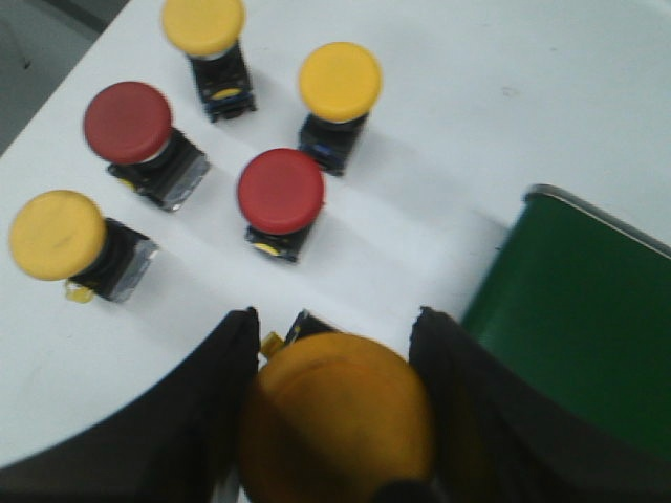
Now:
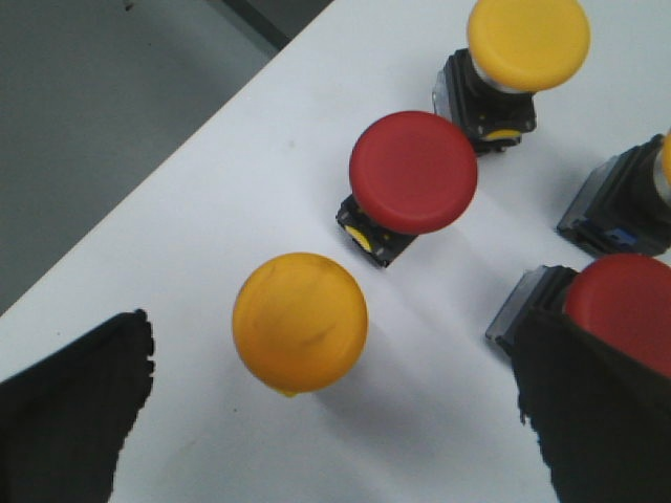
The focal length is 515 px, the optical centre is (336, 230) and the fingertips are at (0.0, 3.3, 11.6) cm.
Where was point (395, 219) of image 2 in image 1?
[119, 155]
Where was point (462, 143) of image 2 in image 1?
[156, 94]
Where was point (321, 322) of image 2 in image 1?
[67, 230]
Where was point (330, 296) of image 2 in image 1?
[71, 212]
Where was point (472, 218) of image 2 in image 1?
[231, 159]
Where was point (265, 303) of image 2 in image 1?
[27, 226]
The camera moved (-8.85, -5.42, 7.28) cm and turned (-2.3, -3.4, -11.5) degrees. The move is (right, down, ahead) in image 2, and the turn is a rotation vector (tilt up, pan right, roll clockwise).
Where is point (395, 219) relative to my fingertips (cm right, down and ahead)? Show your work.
Match in image 1: (119, 155)
Lens distortion: small
With the camera's turn undone = (119, 155) rotated by (2.3, 3.4, 11.5) degrees = (173, 97)
Parallax in x = 173 - 395 = -222 px
Pixels from centre = 173 - 336 = -163 px
Depth = (focal length · move right - pixels from centre · move ahead) / parallax = (515 · (-8.85) - (-163) · 7.28) / (-222) = (-4557.75 - (-1186.64)) / (-222) = -3371.11 / (-222) = 15.2 cm
Right of the camera = (x - centre x) · depth / focal length = (395 - 336) · 15.2 / 515 = 1.7 cm
Down from the camera = (y - centre y) · depth / focal length = (219 - 230) · 15.2 / 515 = -0.3 cm
Offset = (right, down, depth) - fingertips = (1.7, -0.3, 15.2) - (0.0, 3.3, 11.6) = (1.7, -3.6, 3.6) cm
Between the fingers? no
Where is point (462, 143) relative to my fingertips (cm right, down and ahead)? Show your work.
Match in image 1: (156, 94)
Lens distortion: small
With the camera's turn undone = (156, 94) rotated by (2.3, 3.4, 11.5) degrees = (220, 44)
Parallax in x = 220 - 462 = -242 px
Pixels from centre = 220 - 336 = -116 px
Depth = (focal length · move right - pixels from centre · move ahead) / parallax = (515 · (-8.85) - (-116) · 7.28) / (-242) = (-4557.75 - (-844.48)) / (-242) = -3713.27 / (-242) = 15.3 cm
Right of the camera = (x - centre x) · depth / focal length = (462 - 336) · 15.3 / 515 = 3.7 cm
Down from the camera = (y - centre y) · depth / focal length = (143 - 230) · 15.3 / 515 = -2.6 cm
Offset = (right, down, depth) - fingertips = (3.7, -2.6, 15.3) - (0.0, 3.3, 11.6) = (3.7, -5.9, 3.7) cm
Between the fingers? no
